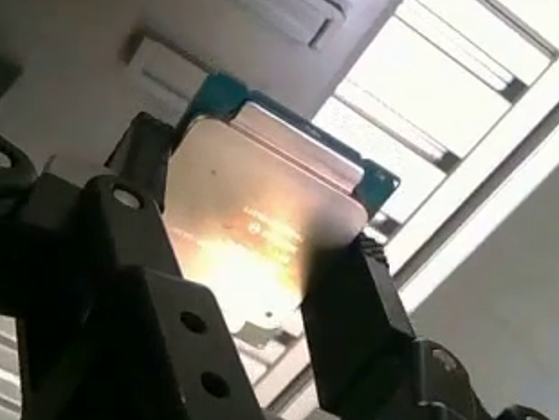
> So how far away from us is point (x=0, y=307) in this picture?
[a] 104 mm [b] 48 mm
[a] 104 mm
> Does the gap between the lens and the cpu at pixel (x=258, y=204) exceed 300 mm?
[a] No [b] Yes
[a] No
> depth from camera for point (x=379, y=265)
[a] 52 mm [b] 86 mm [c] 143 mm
[c] 143 mm
